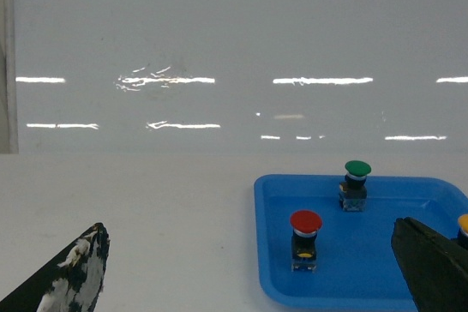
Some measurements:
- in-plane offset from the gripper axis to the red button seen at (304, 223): right by 90 mm and down by 207 mm
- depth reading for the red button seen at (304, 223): 411 mm
